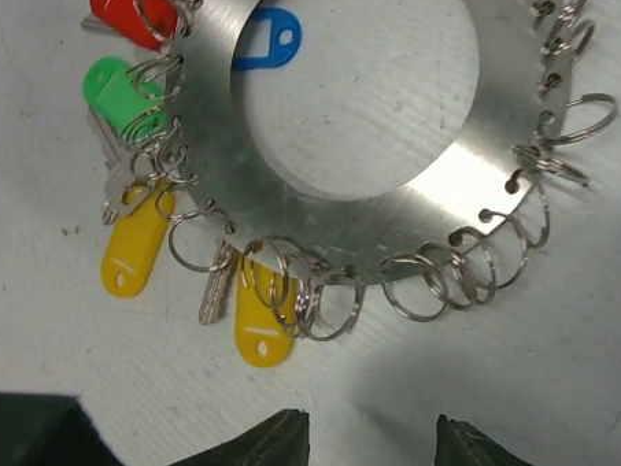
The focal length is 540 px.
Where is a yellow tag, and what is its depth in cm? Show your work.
Location: (137, 235)
Endpoints: (115, 294), (155, 190)
Apparent span = sqrt((155 - 115)**2 + (294 - 190)**2) = 111 px
Physical span ~ 4.3 cm
Depth = focal length * physical span / apparent span = 540 * 4.3 / 111 = 20.9 cm
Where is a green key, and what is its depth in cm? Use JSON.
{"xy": [110, 93], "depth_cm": 21.0}
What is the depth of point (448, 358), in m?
0.159
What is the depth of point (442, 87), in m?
0.167
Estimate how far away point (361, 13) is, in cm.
17.9
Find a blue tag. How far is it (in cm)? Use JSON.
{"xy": [284, 45], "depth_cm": 18.7}
